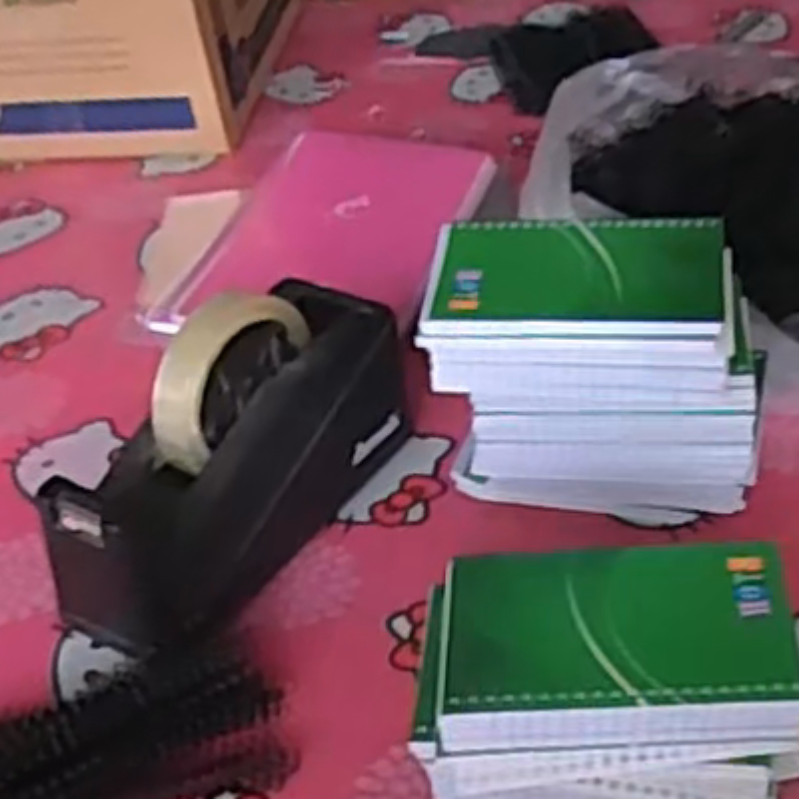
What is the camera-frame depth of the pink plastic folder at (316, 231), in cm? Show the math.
Opposite edges: (155, 233), (472, 217)
Physical size across the view ≈ 22.0 cm
Size in pixels = √((472 − 155)² + (233 − 217)²) = 317 px
Focal length ≈ 1250 px
Depth = focal length × physical size ÷ size in pixels = 1250 × 22.0 ÷ 317 = 86.8 cm
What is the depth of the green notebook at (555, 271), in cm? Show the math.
Opposite edges: (428, 281), (726, 281)
Physical size across the view ≈ 13.6 cm
Size in pixels = 726 − 428 = 298 px
Depth = focal length × physical size ÷ size in pixels = 1250 × 13.6 ÷ 298 = 57.0 cm
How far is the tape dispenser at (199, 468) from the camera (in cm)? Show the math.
Opposite edges: (371, 300), (70, 627)
Physical size across the view ≈ 22.0 cm
Size in pixels = √((371 − 70)² + (627 − 300)²) = 444 px
Depth = focal length × physical size ÷ size in pixels = 1250 × 22.0 ÷ 444 = 61.9 cm
